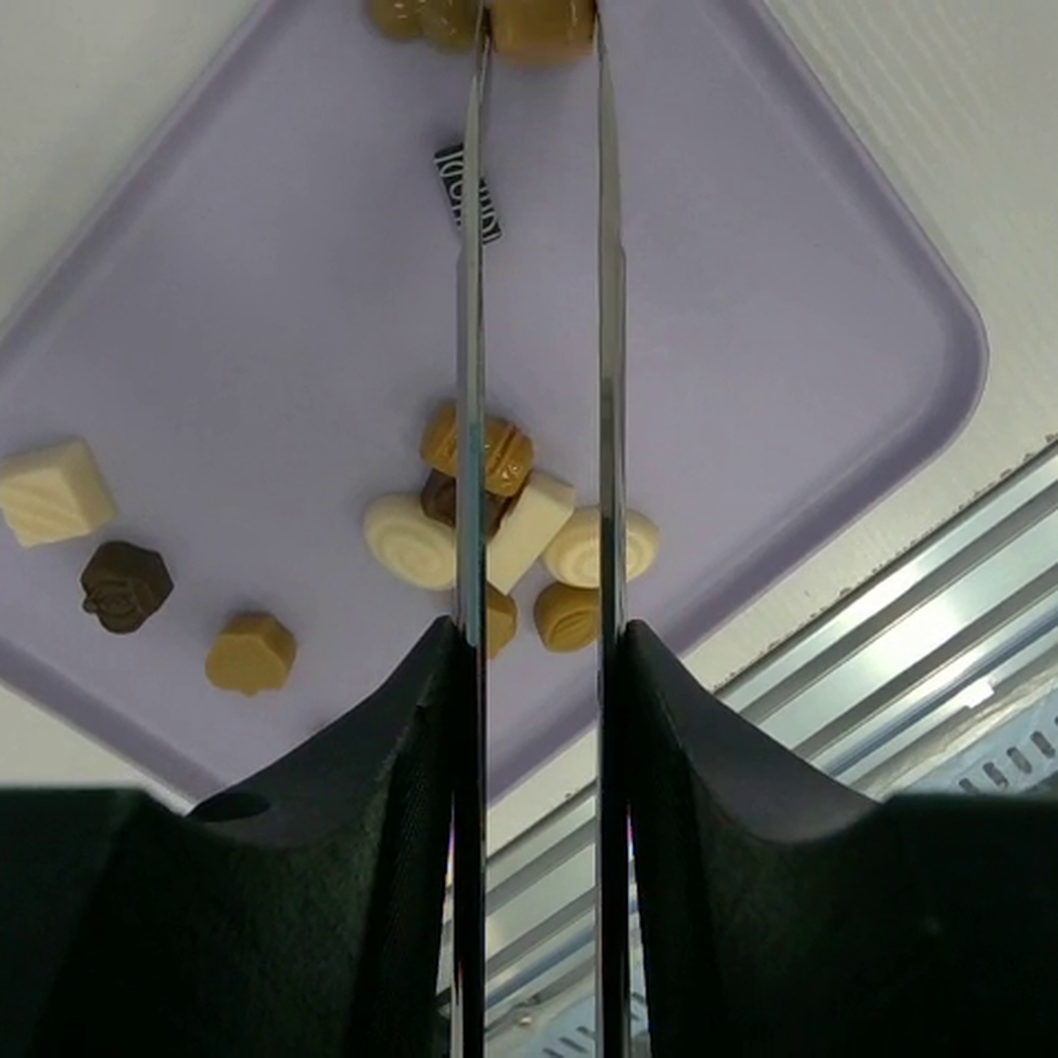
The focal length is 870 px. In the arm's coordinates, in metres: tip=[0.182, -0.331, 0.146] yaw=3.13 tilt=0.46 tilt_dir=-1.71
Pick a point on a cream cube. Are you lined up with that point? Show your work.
Cream cube: pixel (51, 490)
Spot straight below the gripper: (518, 431)
Offset right in the image ≈ -0.137 m
Offset up in the image ≈ -0.015 m
Image right, in the arm's axes = (cos(yaw), sin(yaw)) = (cos(3.13), sin(3.13)) = (-1.000, 0.012)
Image up, in the arm's axes = (-sin(yaw), cos(yaw)) = (-0.012, -1.000)
Move = offset right × image right + offset up × image up = -0.137 × (-1.000, 0.012) + (-0.015) × (-0.012, -1.000) = (0.137, 0.013) m
Goal = tip + move = (0.182, -0.331) + (0.137, 0.013) = (0.319, -0.318) m
Length of the move = √(0.137² + 0.013²) = 0.138 m
Lined up (within 0.02 m)? 0.138 ≥ 0.02, so no
